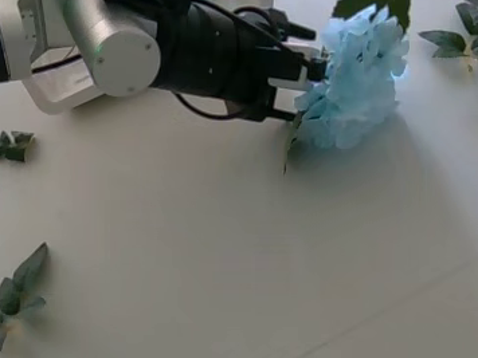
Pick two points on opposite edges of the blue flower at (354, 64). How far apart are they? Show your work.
True size ≈ 14.1 cm
Edges: (336, 147), (368, 8)
Size in the image = √((368 - 336)² + (147 - 8)²) = 143 px
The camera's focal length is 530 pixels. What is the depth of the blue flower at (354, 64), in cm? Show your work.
Distance from the camera = focal length × true size / size in the image = 530 × 14.1 / 143 = 52.3 cm
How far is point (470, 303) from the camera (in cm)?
46.3
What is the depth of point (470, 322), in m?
0.455
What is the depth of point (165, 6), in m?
0.473
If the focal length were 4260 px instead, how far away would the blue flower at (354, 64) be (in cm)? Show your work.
Distance from the camera = focal length × true size / size in the image = 4260 × 14.1 / 143 = 420.0 cm
